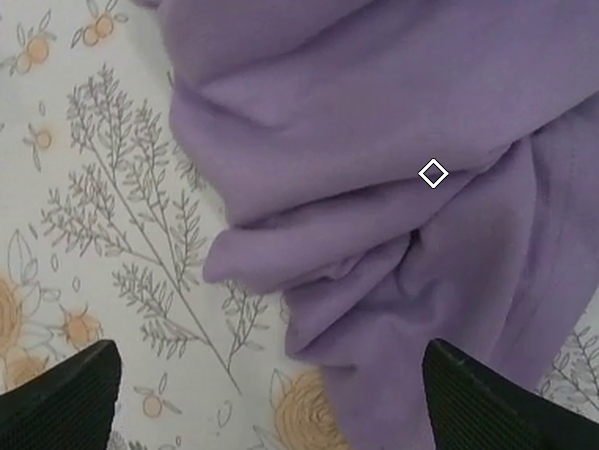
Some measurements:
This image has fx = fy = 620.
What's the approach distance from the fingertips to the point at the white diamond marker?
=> Still 55 millimeters.
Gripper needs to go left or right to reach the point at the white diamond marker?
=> Going by the photo, right.
